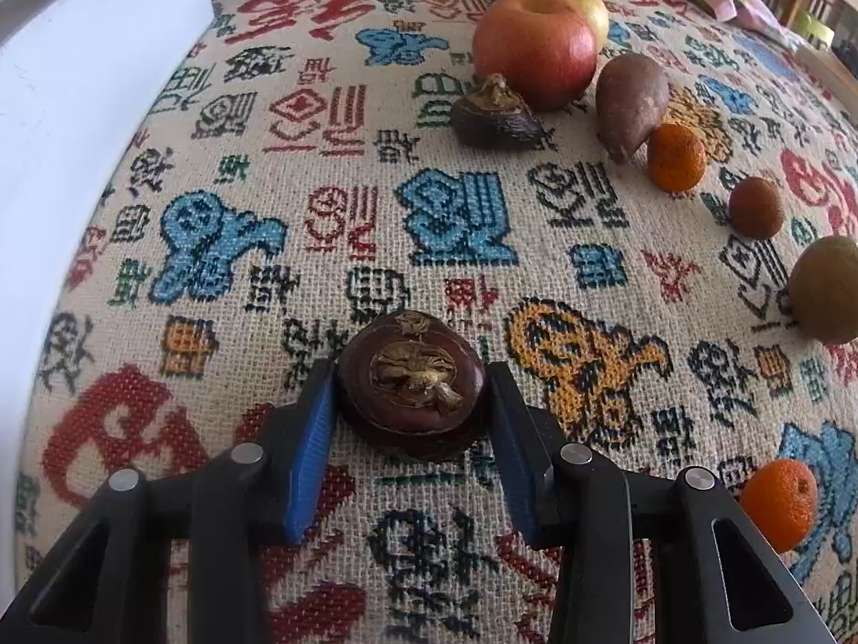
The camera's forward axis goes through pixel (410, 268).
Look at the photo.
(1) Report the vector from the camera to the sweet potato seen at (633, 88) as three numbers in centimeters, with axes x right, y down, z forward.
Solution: (10.7, -8.3, 17.0)
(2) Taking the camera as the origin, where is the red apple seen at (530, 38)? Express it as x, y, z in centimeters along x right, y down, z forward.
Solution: (5.7, -10.4, 17.2)
